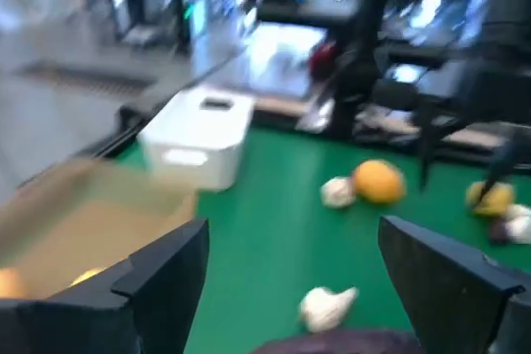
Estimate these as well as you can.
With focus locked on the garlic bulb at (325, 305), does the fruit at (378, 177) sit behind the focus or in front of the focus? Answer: Behind the focus
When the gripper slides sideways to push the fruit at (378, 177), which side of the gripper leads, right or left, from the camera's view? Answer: Right
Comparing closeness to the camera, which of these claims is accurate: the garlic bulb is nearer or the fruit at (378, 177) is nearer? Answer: The garlic bulb is nearer
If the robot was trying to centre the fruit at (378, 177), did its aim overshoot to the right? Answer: No
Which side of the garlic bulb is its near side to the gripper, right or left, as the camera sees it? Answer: Left
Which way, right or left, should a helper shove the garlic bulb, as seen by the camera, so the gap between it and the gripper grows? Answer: Right
